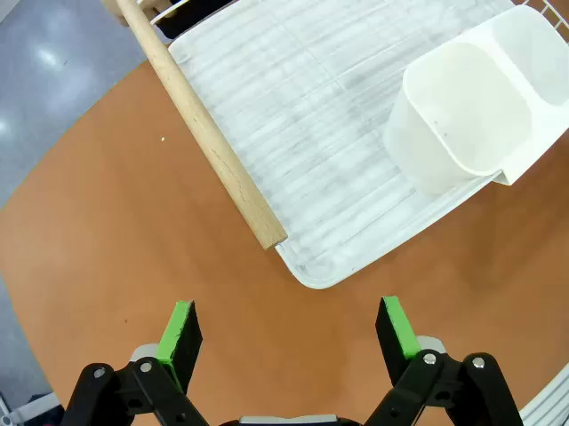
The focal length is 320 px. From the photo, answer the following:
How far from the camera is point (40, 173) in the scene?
0.349 m

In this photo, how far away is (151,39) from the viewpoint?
0.605 feet

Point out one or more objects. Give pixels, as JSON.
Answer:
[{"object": "white cup holder", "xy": [462, 114]}]

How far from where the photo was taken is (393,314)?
12.1 cm

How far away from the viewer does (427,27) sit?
29.9 cm

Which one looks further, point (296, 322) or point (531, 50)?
point (296, 322)

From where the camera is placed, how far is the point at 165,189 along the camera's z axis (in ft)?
1.051

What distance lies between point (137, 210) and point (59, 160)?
0.156 m

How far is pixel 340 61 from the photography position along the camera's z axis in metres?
0.307

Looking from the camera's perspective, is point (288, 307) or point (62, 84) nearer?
point (288, 307)

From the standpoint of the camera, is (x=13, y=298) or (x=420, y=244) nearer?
(x=420, y=244)

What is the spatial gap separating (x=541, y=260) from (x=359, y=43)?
30.3 cm

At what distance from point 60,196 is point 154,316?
19.9 cm

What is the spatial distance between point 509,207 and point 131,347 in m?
0.425

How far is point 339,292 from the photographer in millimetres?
285

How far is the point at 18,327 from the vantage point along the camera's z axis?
1279 mm

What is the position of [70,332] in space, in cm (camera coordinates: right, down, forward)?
(-26.2, 14.1, 31.7)

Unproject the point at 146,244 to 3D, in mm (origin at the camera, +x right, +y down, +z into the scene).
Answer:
(-144, 28, 316)
